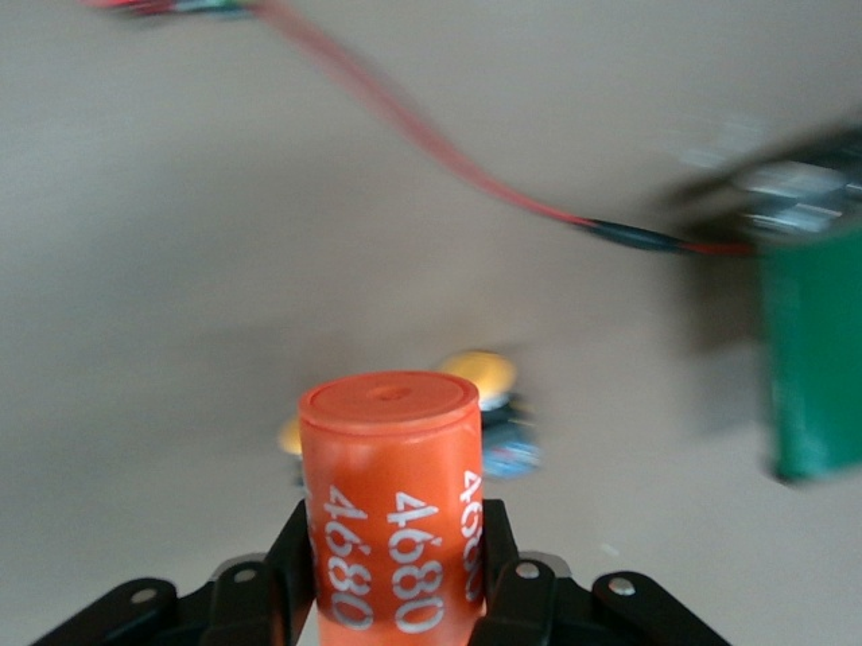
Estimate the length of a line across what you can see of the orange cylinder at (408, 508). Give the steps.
Real span ≈ 4.2 cm
Edges: (309, 510), (482, 507)
Span in pixels = √((482 - 309)² + (510 - 507)²) = 173 px
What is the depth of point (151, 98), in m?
0.239
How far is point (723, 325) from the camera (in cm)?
32.0
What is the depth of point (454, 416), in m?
0.119
